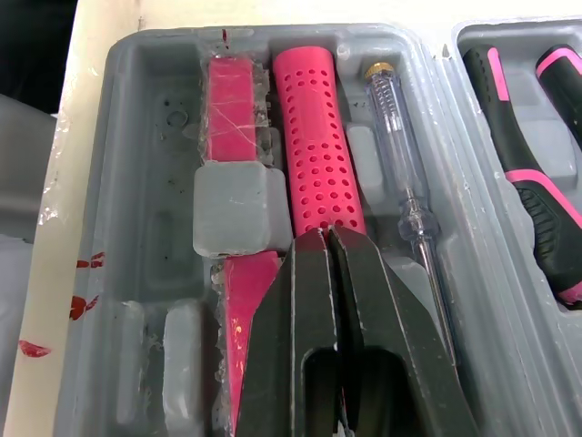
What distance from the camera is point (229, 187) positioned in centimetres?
10.8

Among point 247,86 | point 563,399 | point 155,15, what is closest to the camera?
point 563,399

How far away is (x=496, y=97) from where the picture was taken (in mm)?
127

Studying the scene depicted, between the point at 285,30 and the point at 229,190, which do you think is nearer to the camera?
the point at 229,190

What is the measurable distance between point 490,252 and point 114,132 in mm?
121

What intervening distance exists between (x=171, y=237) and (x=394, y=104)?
3.60 inches

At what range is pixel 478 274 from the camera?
101 millimetres

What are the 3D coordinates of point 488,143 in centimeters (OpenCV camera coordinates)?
(6.5, -2.4, 11.6)

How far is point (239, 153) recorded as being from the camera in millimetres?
114

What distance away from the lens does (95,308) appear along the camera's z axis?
0.09m

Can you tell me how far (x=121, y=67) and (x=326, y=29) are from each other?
0.07 metres

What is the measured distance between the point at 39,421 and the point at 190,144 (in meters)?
0.09

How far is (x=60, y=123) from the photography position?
14.1cm

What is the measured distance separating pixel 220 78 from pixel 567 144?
5.10 inches

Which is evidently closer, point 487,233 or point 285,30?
point 487,233

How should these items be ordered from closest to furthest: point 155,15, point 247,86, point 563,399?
point 563,399
point 247,86
point 155,15

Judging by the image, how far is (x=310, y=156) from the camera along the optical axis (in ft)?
0.38

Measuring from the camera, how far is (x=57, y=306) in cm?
11.3

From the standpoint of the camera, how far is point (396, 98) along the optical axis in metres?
0.13

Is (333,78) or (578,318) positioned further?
(333,78)

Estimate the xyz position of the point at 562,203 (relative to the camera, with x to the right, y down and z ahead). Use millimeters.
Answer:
(85, -4, 108)

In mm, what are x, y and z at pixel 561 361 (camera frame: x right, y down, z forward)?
(70, 37, 90)
